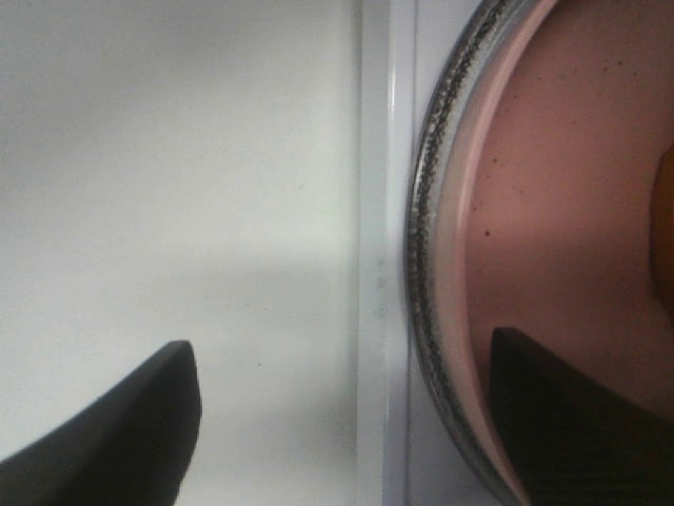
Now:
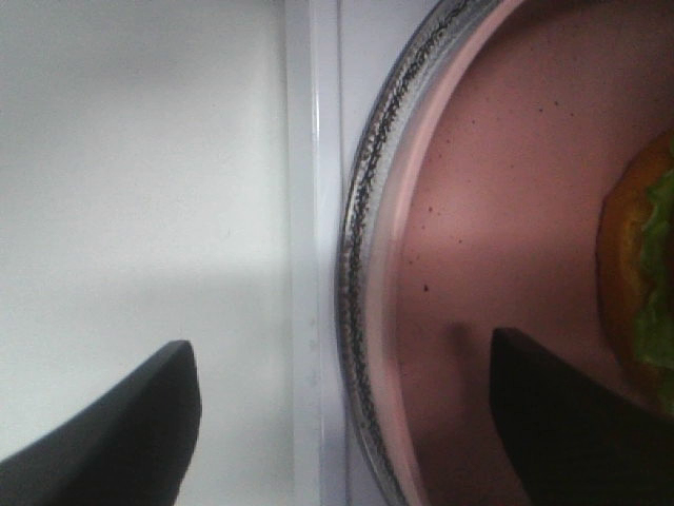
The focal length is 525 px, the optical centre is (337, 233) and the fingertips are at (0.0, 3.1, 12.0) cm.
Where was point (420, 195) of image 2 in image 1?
[488, 150]
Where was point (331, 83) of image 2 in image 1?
[407, 42]
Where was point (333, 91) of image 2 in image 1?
[408, 49]
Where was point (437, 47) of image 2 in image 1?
[508, 8]
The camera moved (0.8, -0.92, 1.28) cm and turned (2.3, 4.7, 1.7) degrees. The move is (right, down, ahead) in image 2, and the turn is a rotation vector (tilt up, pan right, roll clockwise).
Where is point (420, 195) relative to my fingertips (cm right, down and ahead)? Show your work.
Match in image 1: (488, 150)
Lens distortion: small
Corrected for the turn = (488, 150) rotated by (-2.3, -4.7, -1.7) degrees = (440, 169)
Disparity in y = 169 − 195 = -26 px
Pixels from centre = 169 − 233 = -64 px
Depth = (focal length × move down − pixels from centre × move ahead) / disparity = (525 × (-0.92) − (-64) × 1.28) / (-26) = (-483 − (-81.92)) / (-26) = -401.08 / (-26) = 15.4 cm
Right of the camera = (x − centre x) × depth / focal length = (420 − 337) × 15.4 / 525 = 2.4 cm
Down from the camera = (y − centre y) × depth / focal length = (195 − 233) × 15.4 / 525 = -1.1 cm
Offset = (right, down, depth) − fingertips = (2.4, -1.1, 15.4) − (0.0, 3.1, 12.0) = (2.4, -4.2, 3.4) cm
Between the fingers? no
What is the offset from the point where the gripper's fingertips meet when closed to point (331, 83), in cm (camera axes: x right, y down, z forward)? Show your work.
Match in image 1: (407, 42)
Lens distortion: small
Corrected for the turn = (407, 42) rotated by (-2.3, -4.7, -1.7) degrees = (358, 65)
Disparity in x = 358 − 331 = 27 px
Pixels from centre = 358 − 337 = 21 px
Depth = (focal length × move right − pixels from centre × move ahead) / disparity = (525 × 0.8 − 21 × 1.28) / 27 = (420 − 26.88) / 27 = 393.12 / 27 = 14.6 cm
Right of the camera = (x − centre x) × depth / focal length = (331 − 337) × 14.6 / 525 = -0.2 cm
Down from the camera = (y − centre y) × depth / focal length = (83 − 233) × 14.6 / 525 = -4.2 cm
Offset = (right, down, depth) − fingertips = (-0.2, -4.2, 14.6) − (0.0, 3.1, 12.0) = (-0.2, -7.3, 2.6) cm
Between the fingers? no
